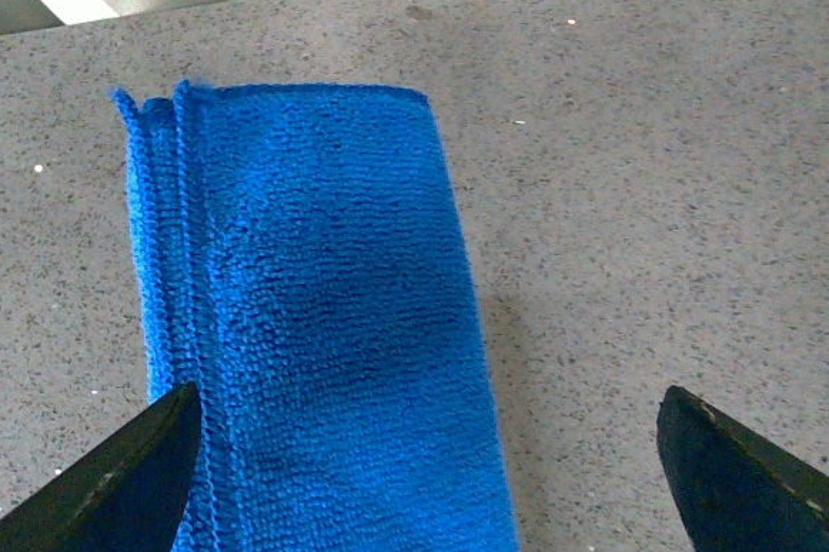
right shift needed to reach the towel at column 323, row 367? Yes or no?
No

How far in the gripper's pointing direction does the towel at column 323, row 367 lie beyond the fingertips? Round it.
~3 cm

